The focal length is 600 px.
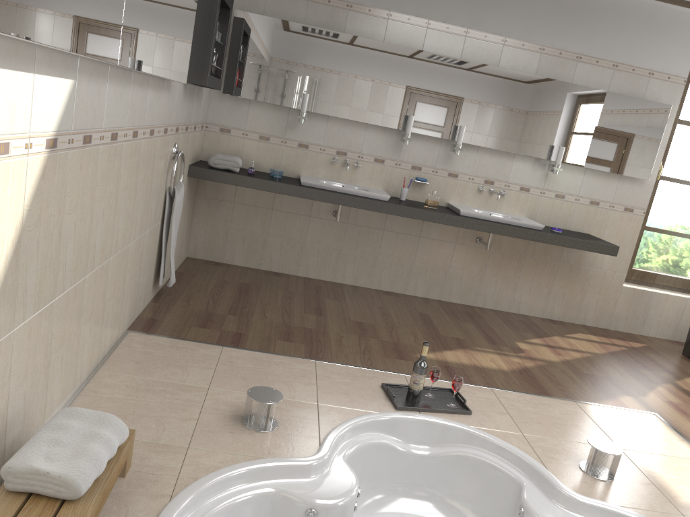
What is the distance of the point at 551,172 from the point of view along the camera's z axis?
4821 millimetres

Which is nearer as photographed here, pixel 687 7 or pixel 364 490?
pixel 364 490

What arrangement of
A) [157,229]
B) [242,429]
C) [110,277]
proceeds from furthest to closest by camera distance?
1. [157,229]
2. [110,277]
3. [242,429]

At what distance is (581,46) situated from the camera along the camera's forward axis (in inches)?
182

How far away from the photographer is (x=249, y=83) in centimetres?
442

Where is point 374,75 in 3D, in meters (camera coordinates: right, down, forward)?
(0.22, -1.37, 4.47)

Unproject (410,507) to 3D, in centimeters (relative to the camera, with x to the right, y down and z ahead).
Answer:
(30, 115, 275)

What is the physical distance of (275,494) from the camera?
215 cm

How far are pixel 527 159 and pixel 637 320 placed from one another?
1.75 metres

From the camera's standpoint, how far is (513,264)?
4981 millimetres

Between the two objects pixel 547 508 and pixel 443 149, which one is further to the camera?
pixel 443 149

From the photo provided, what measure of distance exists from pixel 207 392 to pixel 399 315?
1.99 m

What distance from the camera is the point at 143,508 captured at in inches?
72.7

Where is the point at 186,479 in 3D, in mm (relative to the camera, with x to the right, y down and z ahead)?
(-538, 750, 2025)

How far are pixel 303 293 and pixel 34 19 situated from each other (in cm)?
320

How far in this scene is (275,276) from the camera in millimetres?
4732

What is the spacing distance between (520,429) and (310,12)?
10.6 feet

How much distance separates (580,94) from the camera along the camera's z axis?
4.61m

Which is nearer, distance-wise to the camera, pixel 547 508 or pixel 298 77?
pixel 547 508

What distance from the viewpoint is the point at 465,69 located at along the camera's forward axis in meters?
4.51

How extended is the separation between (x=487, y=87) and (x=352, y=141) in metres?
1.10

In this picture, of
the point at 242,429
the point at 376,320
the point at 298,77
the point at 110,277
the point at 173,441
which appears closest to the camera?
the point at 173,441

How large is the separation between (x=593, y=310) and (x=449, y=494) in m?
2.94
